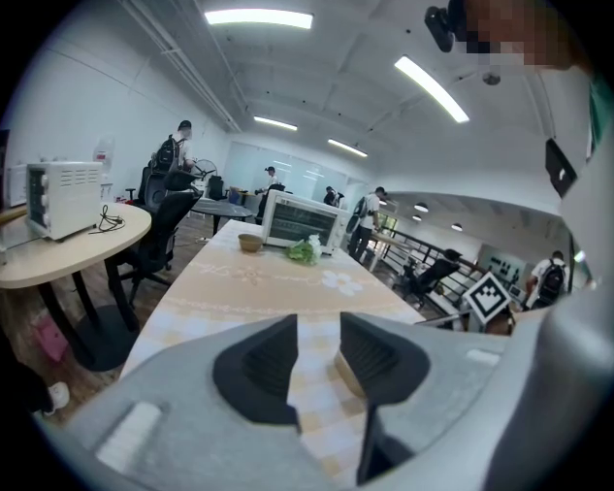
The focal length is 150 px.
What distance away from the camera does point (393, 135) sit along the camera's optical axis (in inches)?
131.03

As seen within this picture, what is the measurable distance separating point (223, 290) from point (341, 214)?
2.074 ft

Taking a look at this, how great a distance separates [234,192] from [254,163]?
1392mm

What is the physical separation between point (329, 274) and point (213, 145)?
531.3 cm

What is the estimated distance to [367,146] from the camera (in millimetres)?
4414

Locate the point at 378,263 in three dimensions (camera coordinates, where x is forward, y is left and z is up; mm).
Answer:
(3756, -1974, -506)

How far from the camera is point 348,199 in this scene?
5.402 meters

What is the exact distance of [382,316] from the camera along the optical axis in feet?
1.336

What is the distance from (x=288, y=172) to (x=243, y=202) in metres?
1.830

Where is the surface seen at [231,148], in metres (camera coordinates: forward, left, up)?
(4.230, 2.668, 3.328)

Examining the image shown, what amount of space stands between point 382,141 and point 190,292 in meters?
5.781

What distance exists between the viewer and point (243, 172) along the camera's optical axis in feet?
14.810

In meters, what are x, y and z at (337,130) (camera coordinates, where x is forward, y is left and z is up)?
(4.062, -0.967, 3.863)

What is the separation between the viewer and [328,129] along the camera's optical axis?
4.140 metres

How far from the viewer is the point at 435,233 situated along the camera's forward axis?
4.706 metres

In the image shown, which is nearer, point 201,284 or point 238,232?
point 201,284

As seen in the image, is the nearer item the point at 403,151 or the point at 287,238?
the point at 287,238

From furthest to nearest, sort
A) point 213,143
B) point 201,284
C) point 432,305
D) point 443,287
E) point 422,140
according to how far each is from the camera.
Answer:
point 213,143
point 422,140
point 443,287
point 432,305
point 201,284

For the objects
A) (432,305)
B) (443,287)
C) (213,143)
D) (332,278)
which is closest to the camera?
(332,278)

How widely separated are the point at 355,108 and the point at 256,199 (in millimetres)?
3939

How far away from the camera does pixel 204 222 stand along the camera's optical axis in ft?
9.780

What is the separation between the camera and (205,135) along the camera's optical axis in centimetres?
304.0

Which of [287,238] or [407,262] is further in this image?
[407,262]
